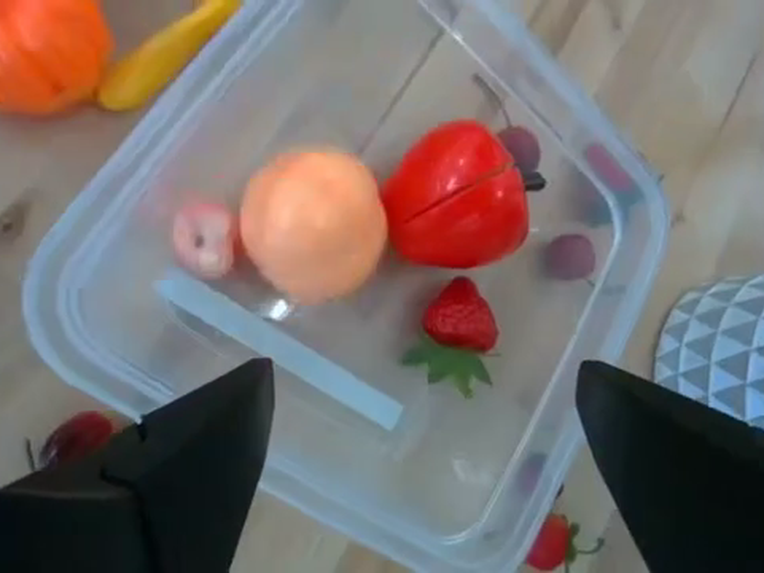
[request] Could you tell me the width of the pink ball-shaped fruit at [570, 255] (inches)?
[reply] Something like 0.9in.
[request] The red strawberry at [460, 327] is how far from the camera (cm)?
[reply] Around 21.2cm.
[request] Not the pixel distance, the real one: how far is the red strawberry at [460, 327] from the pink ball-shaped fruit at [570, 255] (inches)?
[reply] Roughly 3.2in.
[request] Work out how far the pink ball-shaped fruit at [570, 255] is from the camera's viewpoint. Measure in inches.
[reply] 10.0in, roughly.
